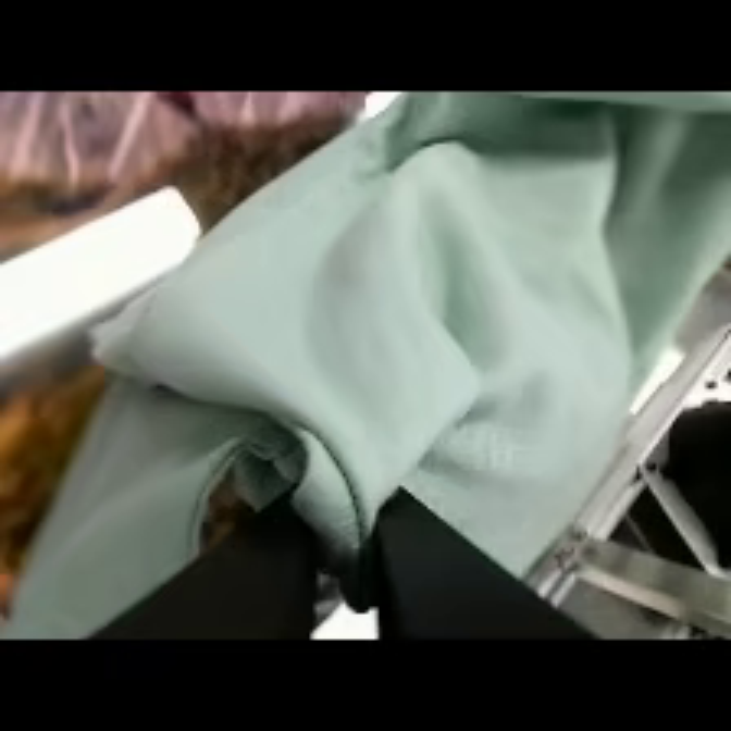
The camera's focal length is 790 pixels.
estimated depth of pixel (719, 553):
67 cm.
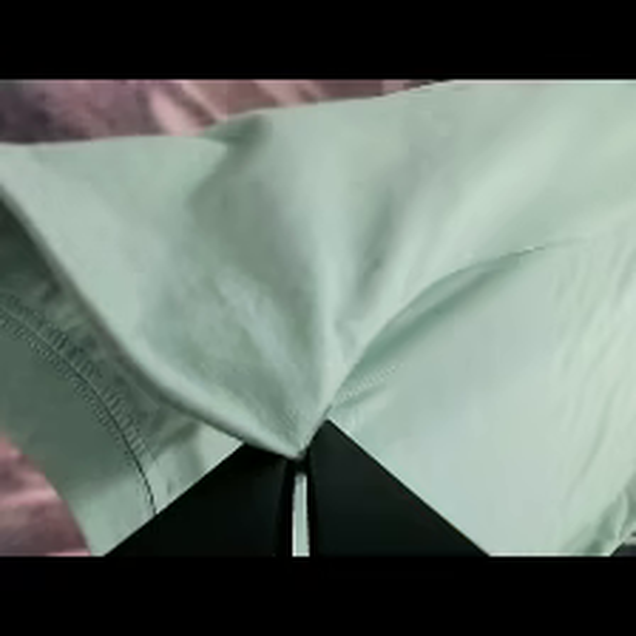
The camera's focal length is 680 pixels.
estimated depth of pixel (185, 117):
22 cm.
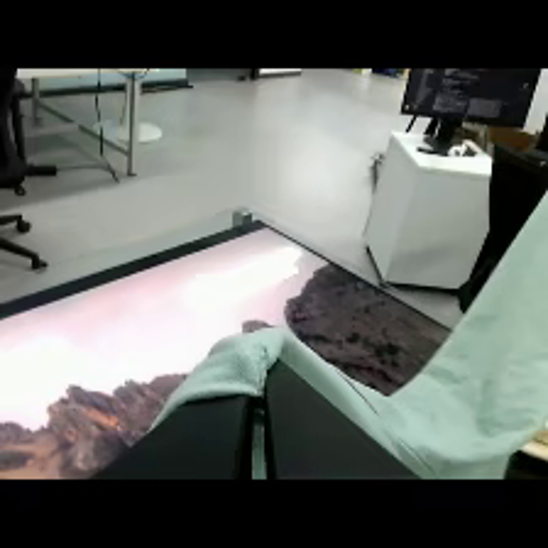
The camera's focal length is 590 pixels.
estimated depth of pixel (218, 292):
131 cm.
